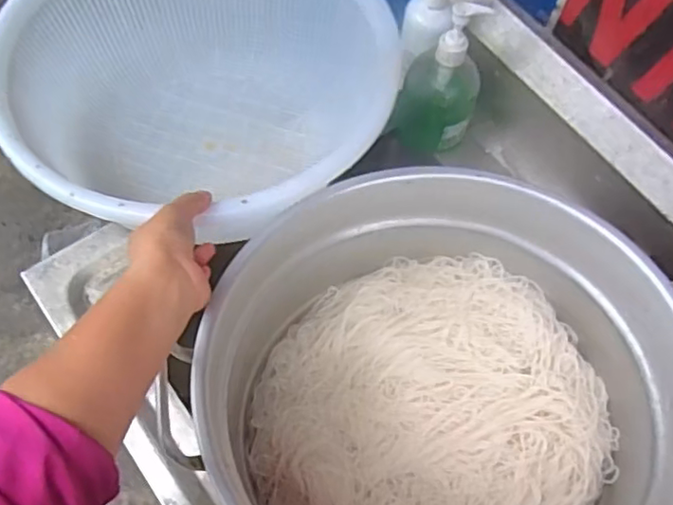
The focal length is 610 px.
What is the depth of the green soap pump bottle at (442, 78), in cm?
68.4
